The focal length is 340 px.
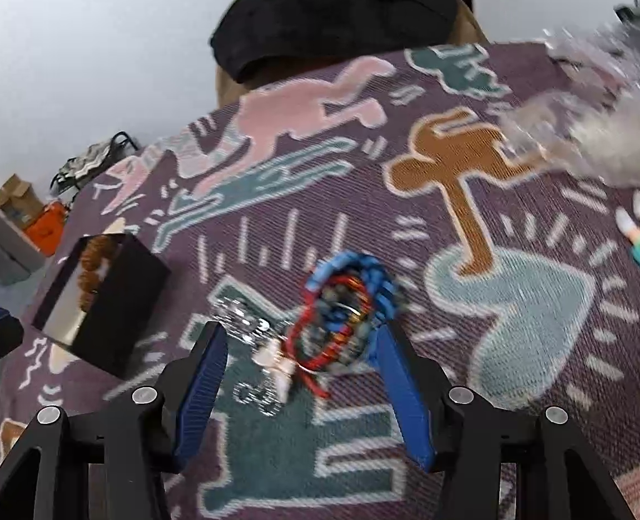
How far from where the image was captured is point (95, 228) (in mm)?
432

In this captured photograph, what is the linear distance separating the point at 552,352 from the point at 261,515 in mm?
187

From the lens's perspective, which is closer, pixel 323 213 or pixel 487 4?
pixel 323 213

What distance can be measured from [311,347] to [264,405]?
0.048m

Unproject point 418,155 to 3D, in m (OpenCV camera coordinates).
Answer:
(0.089, -0.092, 0.286)

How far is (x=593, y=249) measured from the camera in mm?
178

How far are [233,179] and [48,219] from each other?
2.454 meters

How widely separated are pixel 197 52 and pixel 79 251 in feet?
4.940

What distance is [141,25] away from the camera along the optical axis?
1.196 m

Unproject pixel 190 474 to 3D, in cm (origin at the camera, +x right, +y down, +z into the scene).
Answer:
(-8.1, 14.1, 18.0)

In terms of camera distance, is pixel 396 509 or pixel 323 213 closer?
pixel 396 509

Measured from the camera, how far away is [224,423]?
0.199 m

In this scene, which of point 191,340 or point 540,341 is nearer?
point 540,341

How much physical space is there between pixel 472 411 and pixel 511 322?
0.130 metres

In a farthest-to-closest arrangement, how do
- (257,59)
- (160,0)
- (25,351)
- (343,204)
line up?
(160,0)
(257,59)
(25,351)
(343,204)

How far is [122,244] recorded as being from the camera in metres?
0.255

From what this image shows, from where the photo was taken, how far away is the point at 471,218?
0.230m

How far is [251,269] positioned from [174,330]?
0.083 metres

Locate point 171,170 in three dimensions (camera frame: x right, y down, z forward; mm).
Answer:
(-209, -126, 440)

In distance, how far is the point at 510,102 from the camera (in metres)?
0.289

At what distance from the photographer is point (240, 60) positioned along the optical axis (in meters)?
0.514

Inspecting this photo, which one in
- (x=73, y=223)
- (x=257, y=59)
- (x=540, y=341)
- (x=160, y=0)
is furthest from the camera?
(x=160, y=0)

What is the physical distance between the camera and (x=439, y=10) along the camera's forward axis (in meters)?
0.422
